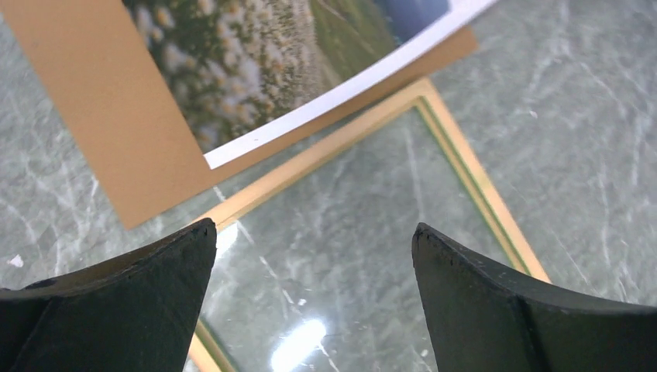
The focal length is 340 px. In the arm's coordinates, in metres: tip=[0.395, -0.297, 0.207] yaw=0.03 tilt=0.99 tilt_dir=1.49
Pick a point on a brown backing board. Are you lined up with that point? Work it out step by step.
Brown backing board: at (85, 50)
Spot straight below the gripper: (291, 222)
Error right in the picture: about -0.192 m
Error up in the picture: about 0.156 m
Picture right, in the arm's axes = (cos(yaw), sin(yaw)) = (cos(0.03), sin(0.03)) = (1.000, 0.030)
Picture up, in the arm's axes = (-sin(yaw), cos(yaw)) = (-0.030, 1.000)
Move = error right * picture right + error up * picture up = -0.192 * (1.000, 0.030) + 0.156 * (-0.030, 1.000) = (-0.197, 0.150) m
New position = tip + move = (0.395, -0.297) + (-0.197, 0.150) = (0.198, -0.147) m
Length of the move = sqrt((-0.197)^2 + 0.150^2) = 0.248 m
Lined up (within 0.02 m)? 0.248 >= 0.02, so no
